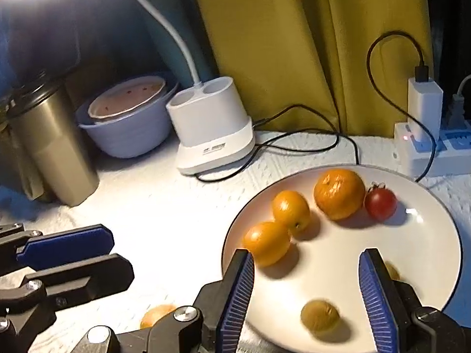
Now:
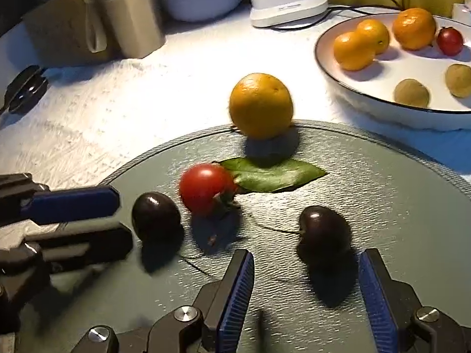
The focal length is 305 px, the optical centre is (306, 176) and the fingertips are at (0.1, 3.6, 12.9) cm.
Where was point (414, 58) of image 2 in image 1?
[340, 232]
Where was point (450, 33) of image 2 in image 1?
[381, 194]
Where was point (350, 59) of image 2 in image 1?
[262, 258]
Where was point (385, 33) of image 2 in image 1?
[304, 210]
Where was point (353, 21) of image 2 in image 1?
[270, 191]
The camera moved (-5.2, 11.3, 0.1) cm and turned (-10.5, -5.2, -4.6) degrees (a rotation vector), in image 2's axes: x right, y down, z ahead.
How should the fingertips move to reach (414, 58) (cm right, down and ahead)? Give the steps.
In image 1: (340, 232)
Lens distortion: too large to triangulate
Depth ~ 25.5 cm
Right of the camera ~ 10.1 cm
Down from the camera ~ -10.9 cm
Offset = (right, down, depth) - fingertips = (10.1, -10.9, 25.5) - (0.1, 3.6, 12.9) = (10.0, -14.5, 12.6) cm
If I closed now, would that point be between the fingertips? no
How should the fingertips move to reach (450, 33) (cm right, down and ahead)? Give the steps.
In image 1: (381, 194)
Lens distortion: too large to triangulate
Depth ~ 24.2 cm
Right of the camera ~ 13.7 cm
Down from the camera ~ -13.5 cm
Offset = (right, down, depth) - fingertips = (13.7, -13.5, 24.2) - (0.1, 3.6, 12.9) = (13.6, -17.1, 11.3) cm
If I closed now, would that point be between the fingertips? no
